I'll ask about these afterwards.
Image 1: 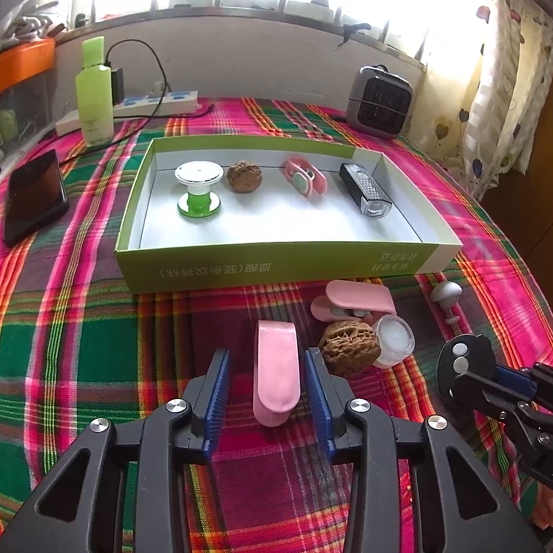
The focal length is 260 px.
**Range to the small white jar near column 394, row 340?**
~0.129 m.

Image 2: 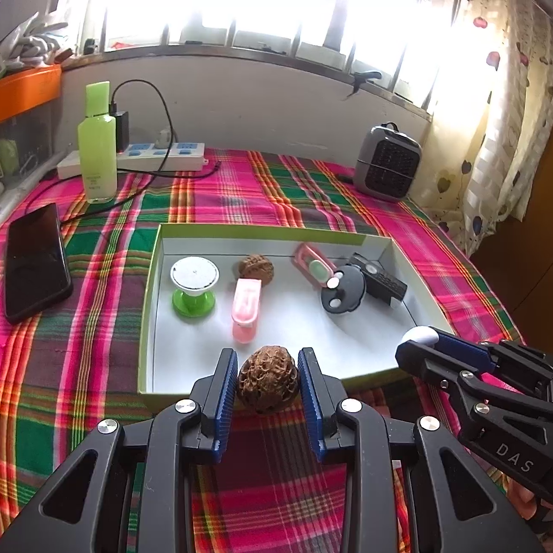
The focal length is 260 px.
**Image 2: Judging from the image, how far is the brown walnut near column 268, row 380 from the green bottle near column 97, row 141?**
~0.303 m.

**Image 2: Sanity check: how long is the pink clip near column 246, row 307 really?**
~0.048 m.

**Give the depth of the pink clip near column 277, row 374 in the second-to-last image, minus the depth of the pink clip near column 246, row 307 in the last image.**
-0.072 m.

